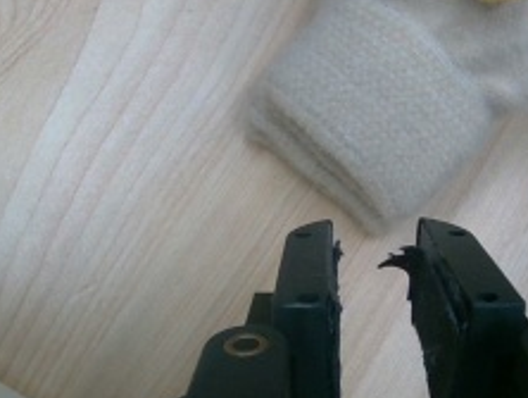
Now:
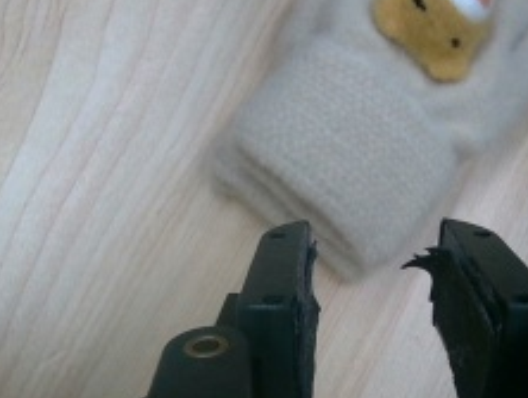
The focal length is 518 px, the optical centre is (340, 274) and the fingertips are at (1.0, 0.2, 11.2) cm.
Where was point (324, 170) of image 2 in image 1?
[343, 124]
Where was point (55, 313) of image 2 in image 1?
[89, 248]
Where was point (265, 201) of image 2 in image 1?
[296, 150]
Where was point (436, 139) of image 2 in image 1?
[466, 93]
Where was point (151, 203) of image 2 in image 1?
[186, 148]
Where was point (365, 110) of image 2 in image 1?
[389, 64]
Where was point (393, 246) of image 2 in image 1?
[414, 201]
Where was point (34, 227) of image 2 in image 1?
[73, 165]
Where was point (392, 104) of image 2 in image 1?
[419, 57]
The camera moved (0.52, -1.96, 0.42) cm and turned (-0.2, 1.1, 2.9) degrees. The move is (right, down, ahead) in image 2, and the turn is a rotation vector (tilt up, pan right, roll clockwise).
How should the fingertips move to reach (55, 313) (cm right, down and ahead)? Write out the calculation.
Same point in image 1: (89, 248)
Lens distortion: small
Without the rotation = (89, 248) rotated by (0.2, -1.1, -2.9) degrees = (76, 259)
Shift in y = 259 - 313 = -54 px
Pixels from centre = 259 - 274 = -15 px
Depth = (focal length * move down - pixels from centre * move ahead) / shift = (518 * (-1.96) - (-15) * 0.42) / (-54) = (-1015.28 - (-6.3)) / (-54) = -1008.98 / (-54) = 18.7 cm
Right of the camera = (x - centre x) * depth / focal length = (55 - 340) * 18.7 / 518 = -10.3 cm
Down from the camera = (y - centre y) * depth / focal length = (313 - 274) * 18.7 / 518 = 1.4 cm
From the fingertips = (right, down, depth) - fingertips = (-10.3, 1.4, 18.7) - (1.0, 0.2, 11.2) = (-11.3, 1.2, 7.5) cm
Between the fingers? no
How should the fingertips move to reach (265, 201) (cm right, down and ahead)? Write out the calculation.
Same point in image 1: (296, 150)
Lens distortion: small
Without the rotation = (296, 150) rotated by (0.2, -1.1, -2.9) degrees = (280, 150)
Shift in y = 150 - 201 = -51 px
Pixels from centre = 150 - 274 = -124 px
Depth = (focal length * move down - pixels from centre * move ahead) / shift = (518 * (-1.96) - (-124) * 0.42) / (-51) = (-1015.28 - (-52.08)) / (-51) = -963.2 / (-51) = 18.9 cm
Right of the camera = (x - centre x) * depth / focal length = (265 - 340) * 18.9 / 518 = -2.7 cm
Down from the camera = (y - centre y) * depth / focal length = (201 - 274) * 18.9 / 518 = -2.7 cm
From the fingertips = (right, down, depth) - fingertips = (-2.7, -2.7, 18.9) - (1.0, 0.2, 11.2) = (-3.7, -2.9, 7.7) cm
Between the fingers? no
